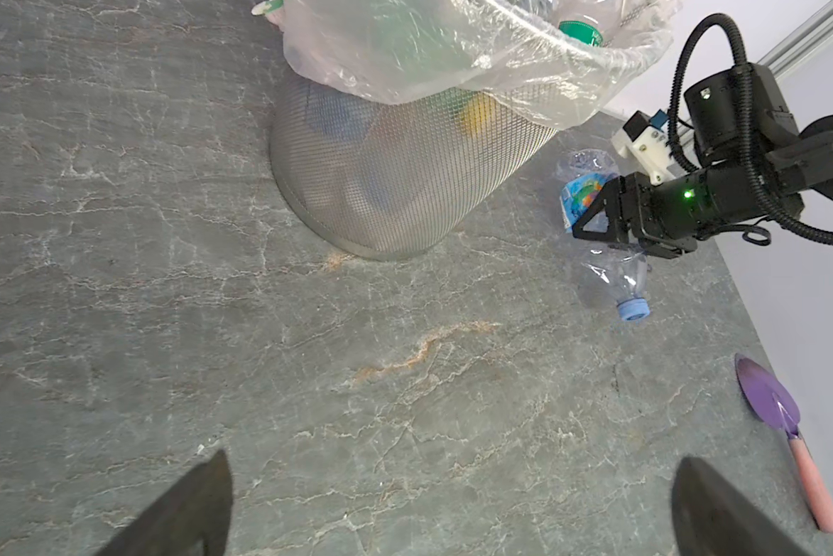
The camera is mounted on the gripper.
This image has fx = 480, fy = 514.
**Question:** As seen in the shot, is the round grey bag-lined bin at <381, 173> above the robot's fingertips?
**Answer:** Yes.

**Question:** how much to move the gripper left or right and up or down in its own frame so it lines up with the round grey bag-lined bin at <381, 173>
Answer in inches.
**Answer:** It's 1.7 inches left and 2.0 inches down.

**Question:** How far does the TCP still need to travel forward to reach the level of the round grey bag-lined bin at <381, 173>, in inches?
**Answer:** 11.3 inches from the fingertips.

